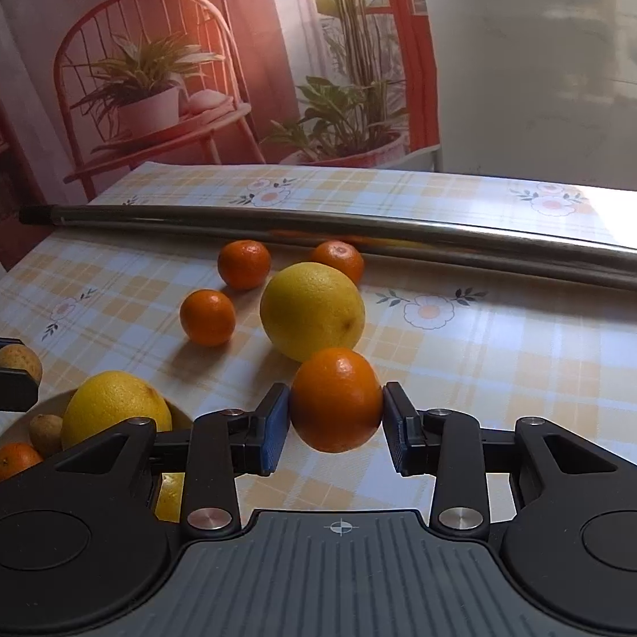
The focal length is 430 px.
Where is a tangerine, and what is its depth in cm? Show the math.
Pixel: (334, 400)
Edge pixels: (336, 347), (336, 452)
Span in the image = 452 - 347 = 105 px
Actual span ≈ 3.5 cm
Depth = focal length * actual span / span in the image = 430 * 3.5 / 105 = 14.3 cm
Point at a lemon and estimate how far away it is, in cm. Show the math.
Pixel: (313, 307)
Edge pixels: (261, 323), (360, 296)
Span in the image = sqrt((360 - 261)^2 + (323 - 296)^2) = 103 px
Actual span ≈ 5.6 cm
Depth = focal length * actual span / span in the image = 430 * 5.6 / 103 = 23.4 cm
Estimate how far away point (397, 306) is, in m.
0.266
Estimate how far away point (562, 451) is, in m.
0.078
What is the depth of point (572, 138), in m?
1.117
